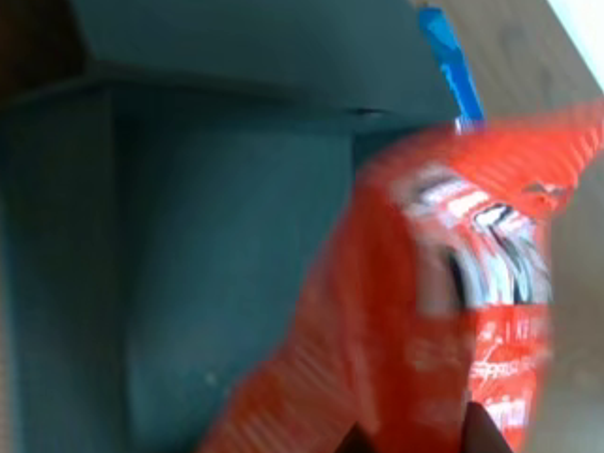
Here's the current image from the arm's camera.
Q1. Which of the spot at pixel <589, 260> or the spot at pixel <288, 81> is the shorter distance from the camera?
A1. spot at pixel <288, 81>

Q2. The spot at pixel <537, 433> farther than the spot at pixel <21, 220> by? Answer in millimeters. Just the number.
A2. 341

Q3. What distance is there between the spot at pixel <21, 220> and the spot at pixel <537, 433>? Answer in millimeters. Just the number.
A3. 519

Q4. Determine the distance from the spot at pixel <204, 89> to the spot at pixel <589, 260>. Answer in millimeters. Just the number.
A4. 594

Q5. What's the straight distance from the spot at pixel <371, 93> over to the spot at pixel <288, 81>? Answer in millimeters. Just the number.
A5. 51

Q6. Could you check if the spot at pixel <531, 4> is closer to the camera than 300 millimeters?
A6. No.

